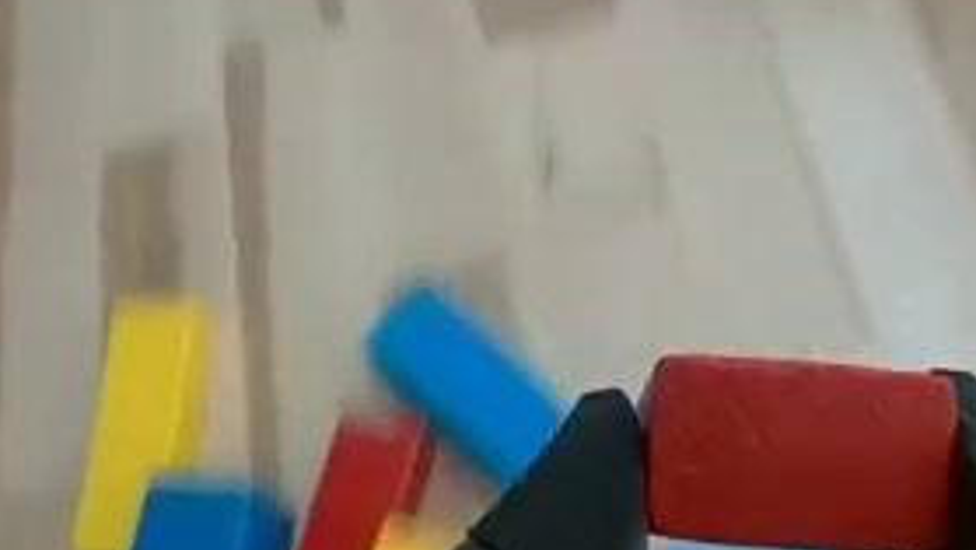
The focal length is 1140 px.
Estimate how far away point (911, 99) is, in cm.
34.3
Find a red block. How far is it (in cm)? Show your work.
Location: (799, 460)
Opposite edges: (791, 549), (808, 361)
Size in the image = √((808 − 791)² + (549 − 361)²) = 189 px
Physical size ≈ 1.5 cm
Distance from the camera = focal length × physical size ÷ size in the image = 1140 × 1.5 ÷ 189 = 9.0 cm
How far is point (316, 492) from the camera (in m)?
0.295
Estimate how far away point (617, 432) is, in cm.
9.4
